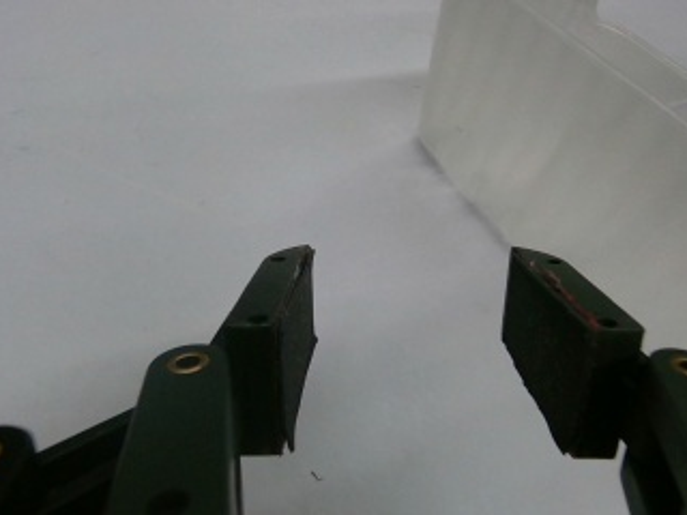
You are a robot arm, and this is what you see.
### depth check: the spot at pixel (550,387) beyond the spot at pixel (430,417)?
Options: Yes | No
No

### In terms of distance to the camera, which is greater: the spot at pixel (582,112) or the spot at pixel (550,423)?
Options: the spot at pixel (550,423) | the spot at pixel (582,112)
the spot at pixel (582,112)

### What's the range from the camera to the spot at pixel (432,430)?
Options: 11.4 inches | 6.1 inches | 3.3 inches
6.1 inches

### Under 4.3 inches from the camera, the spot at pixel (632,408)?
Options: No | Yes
Yes

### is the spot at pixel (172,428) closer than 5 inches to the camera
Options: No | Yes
Yes

